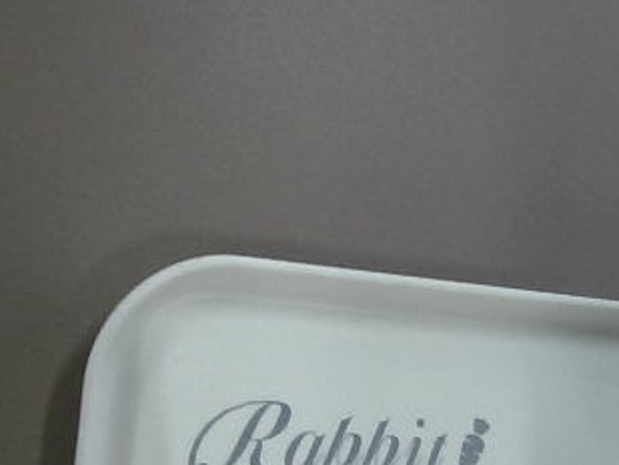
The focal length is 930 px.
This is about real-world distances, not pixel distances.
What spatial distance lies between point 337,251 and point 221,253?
0.111 feet

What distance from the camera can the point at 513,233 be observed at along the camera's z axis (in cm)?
28.3

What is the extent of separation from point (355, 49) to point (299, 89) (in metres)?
0.022

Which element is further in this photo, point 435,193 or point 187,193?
point 435,193

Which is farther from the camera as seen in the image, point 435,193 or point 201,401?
point 435,193

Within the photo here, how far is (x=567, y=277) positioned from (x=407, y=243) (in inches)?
2.23

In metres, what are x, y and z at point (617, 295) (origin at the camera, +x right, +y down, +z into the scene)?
(0.098, 0.020, 0.295)

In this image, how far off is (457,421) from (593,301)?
57 millimetres

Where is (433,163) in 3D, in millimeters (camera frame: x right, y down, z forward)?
(37, -20, 276)

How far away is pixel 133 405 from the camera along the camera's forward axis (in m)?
0.229

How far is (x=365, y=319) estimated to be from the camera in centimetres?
25.8

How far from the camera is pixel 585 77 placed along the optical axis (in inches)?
11.95

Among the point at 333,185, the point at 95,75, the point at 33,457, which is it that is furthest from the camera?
the point at 333,185

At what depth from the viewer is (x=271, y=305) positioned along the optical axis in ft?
0.813

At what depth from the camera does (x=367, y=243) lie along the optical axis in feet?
0.865

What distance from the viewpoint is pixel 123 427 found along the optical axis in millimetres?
227

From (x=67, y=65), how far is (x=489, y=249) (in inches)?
5.15

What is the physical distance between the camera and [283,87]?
0.261m

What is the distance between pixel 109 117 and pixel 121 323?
0.182 ft

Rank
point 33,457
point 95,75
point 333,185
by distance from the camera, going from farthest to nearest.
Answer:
point 333,185
point 95,75
point 33,457

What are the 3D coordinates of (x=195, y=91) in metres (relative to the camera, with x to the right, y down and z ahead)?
(-0.030, -0.038, 0.251)

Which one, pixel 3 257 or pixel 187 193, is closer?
pixel 3 257

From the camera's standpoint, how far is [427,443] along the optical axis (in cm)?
25.9
